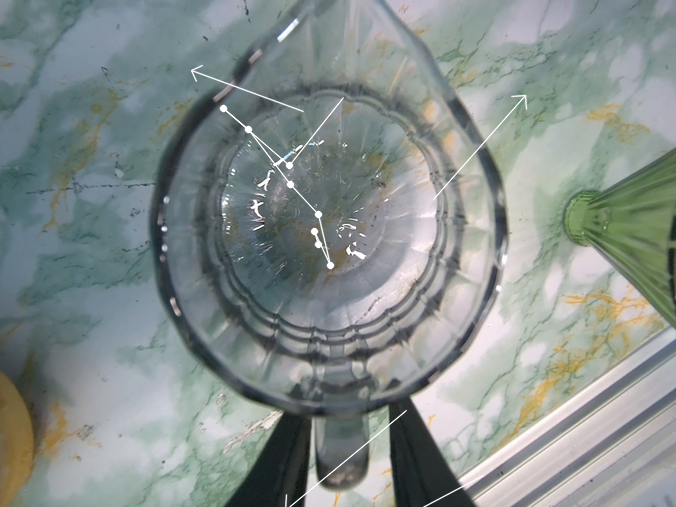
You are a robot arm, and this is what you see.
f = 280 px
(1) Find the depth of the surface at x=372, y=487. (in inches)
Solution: about 7 in
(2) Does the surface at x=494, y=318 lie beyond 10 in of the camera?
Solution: no
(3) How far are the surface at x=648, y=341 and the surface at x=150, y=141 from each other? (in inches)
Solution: about 12 in
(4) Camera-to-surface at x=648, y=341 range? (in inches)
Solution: about 7 in
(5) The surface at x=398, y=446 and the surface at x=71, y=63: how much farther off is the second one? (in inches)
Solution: about 2 in
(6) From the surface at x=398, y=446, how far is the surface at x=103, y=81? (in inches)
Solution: about 8 in
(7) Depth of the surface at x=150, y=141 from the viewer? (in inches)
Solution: about 6 in
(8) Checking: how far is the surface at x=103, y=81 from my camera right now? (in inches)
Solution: about 5 in
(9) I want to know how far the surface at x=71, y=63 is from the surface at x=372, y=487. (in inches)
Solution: about 11 in
